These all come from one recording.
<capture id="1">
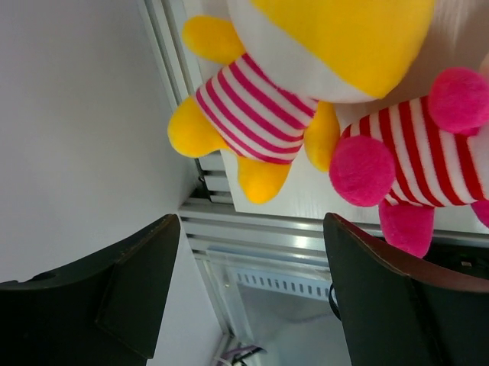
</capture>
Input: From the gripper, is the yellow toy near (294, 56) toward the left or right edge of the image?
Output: Right
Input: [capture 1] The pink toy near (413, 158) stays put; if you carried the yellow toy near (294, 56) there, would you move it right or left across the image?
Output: Right
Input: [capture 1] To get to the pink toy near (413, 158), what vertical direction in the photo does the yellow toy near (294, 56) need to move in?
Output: Down
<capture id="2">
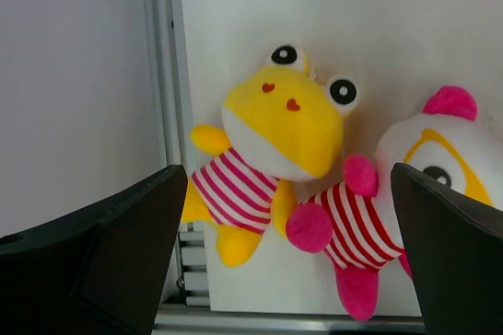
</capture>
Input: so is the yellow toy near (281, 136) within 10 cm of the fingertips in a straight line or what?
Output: No
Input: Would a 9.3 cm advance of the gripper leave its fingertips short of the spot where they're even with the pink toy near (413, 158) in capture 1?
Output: No
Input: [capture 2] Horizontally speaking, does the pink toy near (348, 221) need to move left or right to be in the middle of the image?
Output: Left
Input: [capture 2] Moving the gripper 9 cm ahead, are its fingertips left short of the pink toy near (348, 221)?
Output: No
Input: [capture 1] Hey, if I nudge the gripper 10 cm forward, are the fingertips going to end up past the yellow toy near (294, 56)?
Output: Yes
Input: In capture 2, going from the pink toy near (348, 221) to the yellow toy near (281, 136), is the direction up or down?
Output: Up
